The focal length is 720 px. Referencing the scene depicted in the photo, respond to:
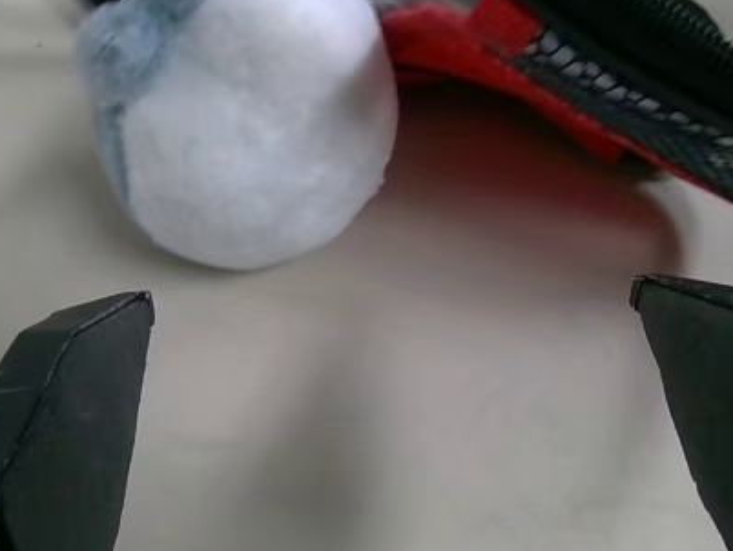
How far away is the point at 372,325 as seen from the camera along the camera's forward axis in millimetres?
180

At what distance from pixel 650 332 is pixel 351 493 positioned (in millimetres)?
75

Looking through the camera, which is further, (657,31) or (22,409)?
(657,31)

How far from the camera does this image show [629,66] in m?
0.108

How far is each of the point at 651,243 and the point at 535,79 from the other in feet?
0.321

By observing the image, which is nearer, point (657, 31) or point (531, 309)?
point (657, 31)

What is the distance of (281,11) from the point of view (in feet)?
0.460

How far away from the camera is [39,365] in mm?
71

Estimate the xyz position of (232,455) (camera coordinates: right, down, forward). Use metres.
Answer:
(-0.029, 0.039, 0.155)

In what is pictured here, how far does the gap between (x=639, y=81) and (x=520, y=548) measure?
0.096 metres

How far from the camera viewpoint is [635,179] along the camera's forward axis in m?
0.221

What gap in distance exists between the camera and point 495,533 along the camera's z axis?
153 mm

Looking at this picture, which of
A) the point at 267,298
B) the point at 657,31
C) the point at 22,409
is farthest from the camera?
the point at 267,298

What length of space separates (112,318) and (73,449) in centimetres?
1.9

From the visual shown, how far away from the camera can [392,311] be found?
0.602 ft

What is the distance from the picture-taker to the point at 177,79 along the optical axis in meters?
0.136

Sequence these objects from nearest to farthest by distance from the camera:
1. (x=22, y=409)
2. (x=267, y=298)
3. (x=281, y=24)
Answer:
(x=22, y=409), (x=281, y=24), (x=267, y=298)

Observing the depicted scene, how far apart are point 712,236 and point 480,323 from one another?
0.082 m

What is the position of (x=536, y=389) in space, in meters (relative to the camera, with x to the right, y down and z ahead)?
(0.041, 0.027, 0.177)

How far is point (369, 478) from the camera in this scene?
15.7 centimetres

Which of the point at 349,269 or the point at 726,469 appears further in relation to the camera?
the point at 349,269

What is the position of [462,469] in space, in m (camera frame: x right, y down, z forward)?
(0.021, 0.043, 0.161)
